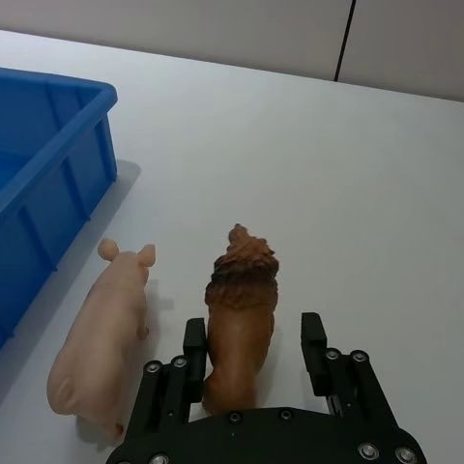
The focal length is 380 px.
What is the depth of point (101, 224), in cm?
26.8
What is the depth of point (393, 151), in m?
0.351
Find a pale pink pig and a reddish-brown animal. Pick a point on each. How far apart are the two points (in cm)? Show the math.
Pale pink pig: pixel (104, 338), depth: about 15.7 cm
Reddish-brown animal: pixel (243, 291), depth: about 15.8 cm
Difference across the image: about 6.0 cm
Depth difference = 15.8 - 15.7 = 0.1 cm
Distance = sqrt(difference across the image^2 + depth difference^2) = sqrt(6.0^2 + 0.1^2) = 6.0 cm
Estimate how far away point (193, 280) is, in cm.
23.9
